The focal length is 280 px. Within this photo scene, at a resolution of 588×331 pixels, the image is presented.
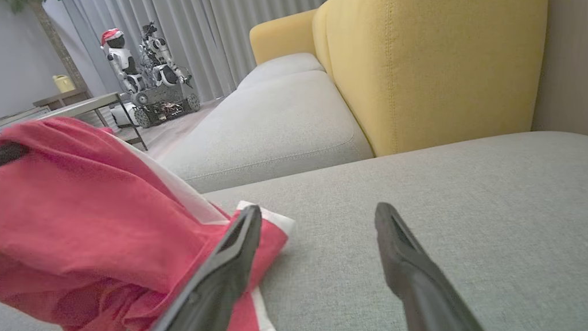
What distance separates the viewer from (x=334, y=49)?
1.152m

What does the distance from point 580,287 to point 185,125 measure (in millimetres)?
3020

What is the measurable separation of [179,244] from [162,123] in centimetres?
336.6

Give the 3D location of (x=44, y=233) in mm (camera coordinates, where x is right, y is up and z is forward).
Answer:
(-154, -42, 178)

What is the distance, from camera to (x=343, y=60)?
94.0cm

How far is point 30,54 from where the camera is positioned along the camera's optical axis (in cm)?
286.1

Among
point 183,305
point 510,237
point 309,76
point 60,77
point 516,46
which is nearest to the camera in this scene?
point 183,305

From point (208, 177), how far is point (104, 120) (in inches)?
118.71

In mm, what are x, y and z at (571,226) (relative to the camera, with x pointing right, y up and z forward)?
(238, -51, 217)

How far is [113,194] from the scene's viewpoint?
0.707 ft

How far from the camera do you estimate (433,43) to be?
47.4 centimetres

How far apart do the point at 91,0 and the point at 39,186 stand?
4.318m

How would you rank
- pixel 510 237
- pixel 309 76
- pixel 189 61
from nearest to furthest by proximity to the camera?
pixel 510 237, pixel 309 76, pixel 189 61

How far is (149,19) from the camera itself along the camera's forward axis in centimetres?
351.3

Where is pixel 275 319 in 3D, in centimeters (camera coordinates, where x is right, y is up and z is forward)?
(-1.5, -12.0, 21.1)

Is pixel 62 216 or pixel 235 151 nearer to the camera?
pixel 62 216

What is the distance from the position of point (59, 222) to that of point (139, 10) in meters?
4.092

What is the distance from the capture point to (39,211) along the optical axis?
18.5 cm

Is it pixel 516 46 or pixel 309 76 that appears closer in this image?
pixel 516 46

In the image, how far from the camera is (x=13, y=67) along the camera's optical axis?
8.709 feet

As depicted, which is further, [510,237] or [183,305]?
[510,237]

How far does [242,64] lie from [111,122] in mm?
1625

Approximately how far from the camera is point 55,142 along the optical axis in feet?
0.710
